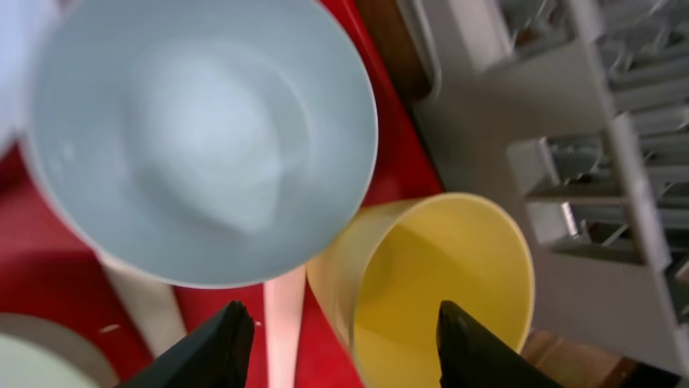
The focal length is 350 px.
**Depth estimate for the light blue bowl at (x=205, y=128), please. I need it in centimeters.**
15.9 centimeters.

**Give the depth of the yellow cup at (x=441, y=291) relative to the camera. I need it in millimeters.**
156 millimeters.

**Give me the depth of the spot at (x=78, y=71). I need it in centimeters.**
12.5 centimeters.

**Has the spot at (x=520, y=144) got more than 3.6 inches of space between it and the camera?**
Yes.

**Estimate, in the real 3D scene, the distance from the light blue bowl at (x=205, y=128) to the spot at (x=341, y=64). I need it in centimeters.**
6.9 centimeters.

